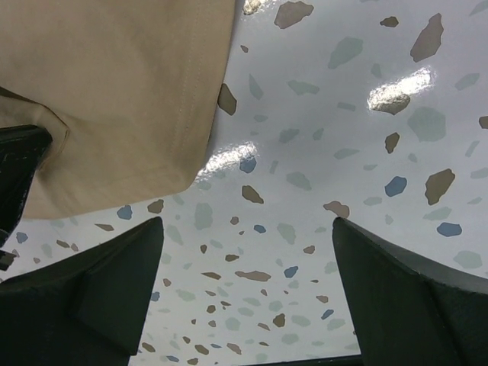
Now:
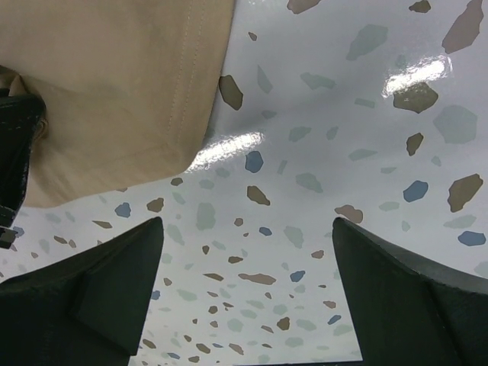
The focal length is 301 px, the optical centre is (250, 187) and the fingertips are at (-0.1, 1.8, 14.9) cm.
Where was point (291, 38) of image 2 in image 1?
[279, 50]
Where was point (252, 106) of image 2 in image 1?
[245, 111]
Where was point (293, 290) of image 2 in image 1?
[287, 286]
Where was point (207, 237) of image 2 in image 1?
[204, 236]
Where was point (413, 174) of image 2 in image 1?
[393, 170]
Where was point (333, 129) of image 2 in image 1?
[319, 130]
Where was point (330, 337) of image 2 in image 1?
[324, 332]
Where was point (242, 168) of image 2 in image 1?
[236, 169]
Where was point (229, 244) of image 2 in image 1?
[226, 242]
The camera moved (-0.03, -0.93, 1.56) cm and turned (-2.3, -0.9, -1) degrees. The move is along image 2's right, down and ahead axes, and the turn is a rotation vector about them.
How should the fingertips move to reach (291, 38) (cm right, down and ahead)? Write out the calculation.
Same point in image 1: (279, 50)
Lens distortion: small
With the camera's turn undone = (279, 50) rotated by (2.3, 0.9, 1) degrees = (287, 35)
Parallax in x = 287 - 291 = -4 px, too small to triangulate
Estimated depth ≈ 15.2 cm
Right of the camera = (x - centre x) · depth / focal length = (291 - 250) · 15.2 / 301 = 2.1 cm
Down from the camera = (y - centre y) · depth / focal length = (38 - 187) · 15.2 / 301 = -7.5 cm
From the fingertips = (right, down, depth) - fingertips = (2.1, -7.5, 15.2) - (-0.1, 1.8, 14.9) = (2.2, -9.3, 0.3) cm
Between the fingers? no
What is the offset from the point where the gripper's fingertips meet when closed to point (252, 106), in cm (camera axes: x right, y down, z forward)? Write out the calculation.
Same point in image 1: (245, 111)
Lens distortion: small
With the camera's turn undone = (245, 111) rotated by (2.3, 0.9, 1) degrees = (251, 98)
Parallax in y = 98 - 106 = -8 px, too small to triangulate
Estimated depth ≈ 17.5 cm
Right of the camera = (x - centre x) · depth / focal length = (252 - 250) · 17.5 / 301 = 0.1 cm
Down from the camera = (y - centre y) · depth / focal length = (106 - 187) · 17.5 / 301 = -4.7 cm
From the fingertips = (right, down, depth) - fingertips = (0.1, -4.7, 17.5) - (-0.1, 1.8, 14.9) = (0.2, -6.5, 2.6) cm
Between the fingers? no
